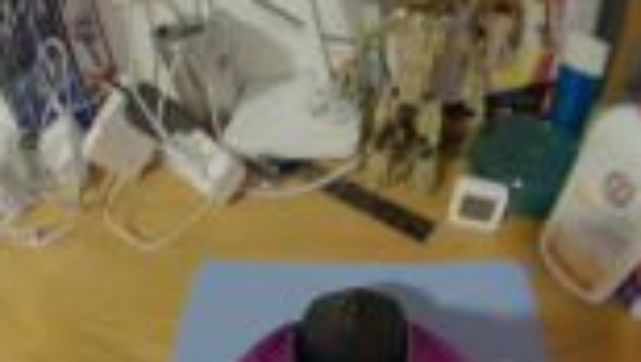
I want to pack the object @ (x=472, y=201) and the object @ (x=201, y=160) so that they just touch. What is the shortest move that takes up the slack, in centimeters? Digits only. 17.7
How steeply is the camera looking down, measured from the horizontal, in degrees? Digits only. 43
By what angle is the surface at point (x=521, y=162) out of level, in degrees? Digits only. 1
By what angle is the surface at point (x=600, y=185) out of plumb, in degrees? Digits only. 1
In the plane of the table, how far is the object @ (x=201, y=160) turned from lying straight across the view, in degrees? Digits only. 40
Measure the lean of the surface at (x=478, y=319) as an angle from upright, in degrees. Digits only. 90
